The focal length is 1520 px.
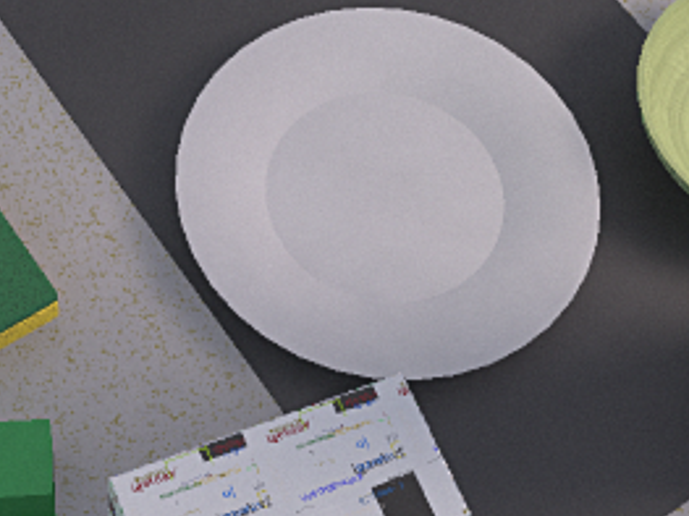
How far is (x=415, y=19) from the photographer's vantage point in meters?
0.816

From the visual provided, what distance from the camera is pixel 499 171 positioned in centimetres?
79.3

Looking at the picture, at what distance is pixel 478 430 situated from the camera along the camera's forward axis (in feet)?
2.397

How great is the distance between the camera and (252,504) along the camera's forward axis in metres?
0.623

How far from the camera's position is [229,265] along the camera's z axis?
0.737 metres

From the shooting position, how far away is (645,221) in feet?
2.612

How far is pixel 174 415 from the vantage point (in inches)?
28.12

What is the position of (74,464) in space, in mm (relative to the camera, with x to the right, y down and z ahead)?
(-125, 96, 696)

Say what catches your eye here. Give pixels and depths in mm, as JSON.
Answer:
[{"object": "plate", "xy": [389, 192], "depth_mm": 779}, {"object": "block", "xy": [11, 470], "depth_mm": 655}]

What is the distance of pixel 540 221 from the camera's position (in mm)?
776
